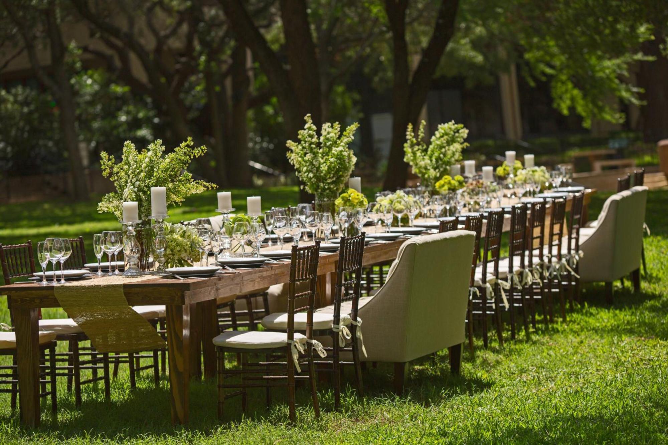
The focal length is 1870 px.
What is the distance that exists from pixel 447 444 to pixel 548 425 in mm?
798

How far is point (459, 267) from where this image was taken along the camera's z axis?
13.2 m

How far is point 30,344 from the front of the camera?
1157 cm

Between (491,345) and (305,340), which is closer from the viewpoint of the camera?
(305,340)

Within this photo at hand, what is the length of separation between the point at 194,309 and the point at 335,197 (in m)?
3.48

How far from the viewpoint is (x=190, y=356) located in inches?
544

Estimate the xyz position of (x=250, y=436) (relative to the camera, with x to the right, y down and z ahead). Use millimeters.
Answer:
(-485, 1240, 10812)

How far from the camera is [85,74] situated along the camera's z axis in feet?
216

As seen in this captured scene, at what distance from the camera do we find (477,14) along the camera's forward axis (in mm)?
39562

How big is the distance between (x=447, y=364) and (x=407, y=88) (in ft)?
55.6

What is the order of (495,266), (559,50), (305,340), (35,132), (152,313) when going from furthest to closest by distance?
(35,132), (559,50), (495,266), (152,313), (305,340)

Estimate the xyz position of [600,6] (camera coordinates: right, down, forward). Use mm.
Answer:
(4884, -3957, 34187)

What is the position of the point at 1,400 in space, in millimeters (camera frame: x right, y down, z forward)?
(-2493, 1332, 14000)

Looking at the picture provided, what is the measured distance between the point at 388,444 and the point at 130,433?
71.7 inches

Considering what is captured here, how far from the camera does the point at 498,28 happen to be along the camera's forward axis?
48.0 m

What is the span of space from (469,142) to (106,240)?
209 ft

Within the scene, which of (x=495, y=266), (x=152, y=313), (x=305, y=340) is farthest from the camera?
(x=495, y=266)

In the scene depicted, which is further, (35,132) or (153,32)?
(35,132)

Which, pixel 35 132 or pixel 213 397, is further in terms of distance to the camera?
pixel 35 132

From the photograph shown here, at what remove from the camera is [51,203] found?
53.3m

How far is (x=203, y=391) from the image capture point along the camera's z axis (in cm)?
1316

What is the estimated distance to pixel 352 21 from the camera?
50.3 metres

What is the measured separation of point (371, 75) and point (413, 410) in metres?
60.8
